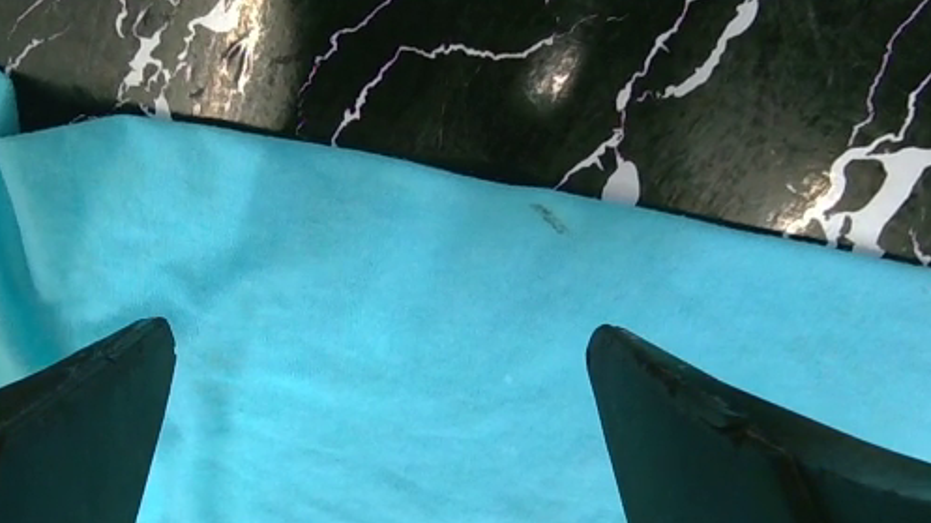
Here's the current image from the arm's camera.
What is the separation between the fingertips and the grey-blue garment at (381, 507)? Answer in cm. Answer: Roughly 8.8 cm.
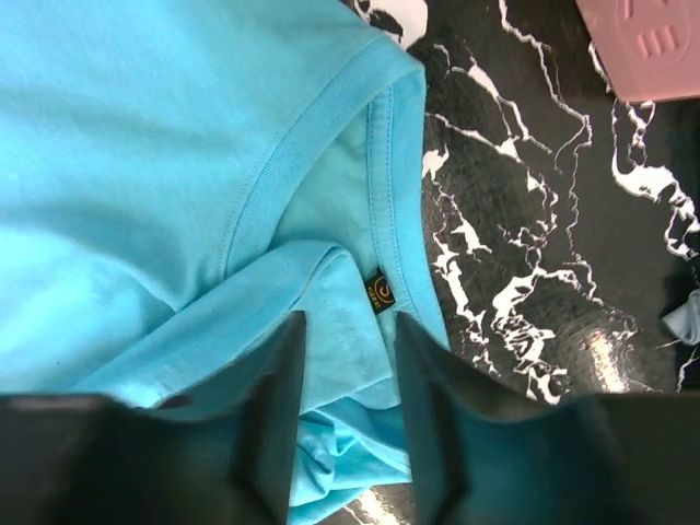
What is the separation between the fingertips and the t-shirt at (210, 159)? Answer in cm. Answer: Roughly 8.9 cm.
